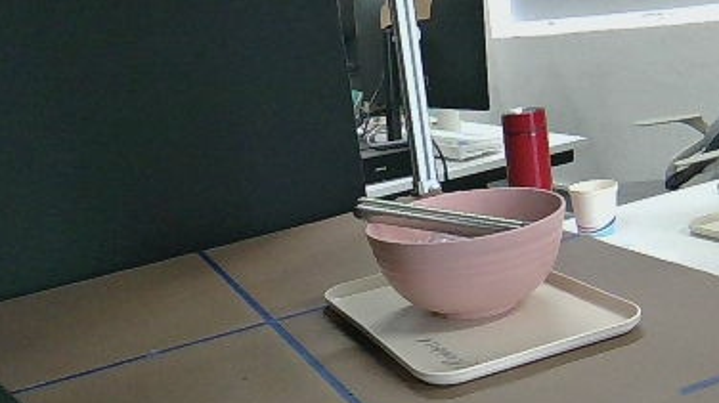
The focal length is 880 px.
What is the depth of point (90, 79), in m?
1.277
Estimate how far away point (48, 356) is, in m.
1.000
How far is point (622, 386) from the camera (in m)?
0.684
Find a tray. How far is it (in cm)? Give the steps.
Position in the image: (565, 316)
Opposite edges: (364, 330), (636, 324)
Size in the image = sqrt((636 - 364)^2 + (330 - 324)^2) = 272 px
Actual size: about 25.6 cm
Distance = focal length * actual size / size in the image = 880 * 25.6 / 272 = 82.8 cm
